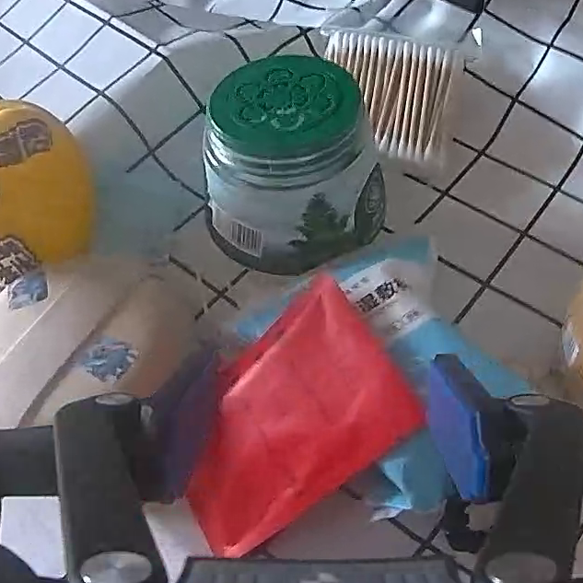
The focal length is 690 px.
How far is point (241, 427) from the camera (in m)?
0.240
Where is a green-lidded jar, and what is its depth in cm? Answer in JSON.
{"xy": [289, 167], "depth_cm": 27.0}
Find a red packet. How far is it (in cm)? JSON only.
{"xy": [303, 406], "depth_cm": 23.1}
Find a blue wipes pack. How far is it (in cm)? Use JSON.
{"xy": [404, 314], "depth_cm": 24.5}
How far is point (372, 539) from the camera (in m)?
0.225
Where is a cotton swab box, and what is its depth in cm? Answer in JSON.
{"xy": [395, 84], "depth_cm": 36.6}
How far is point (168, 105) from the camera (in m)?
0.371
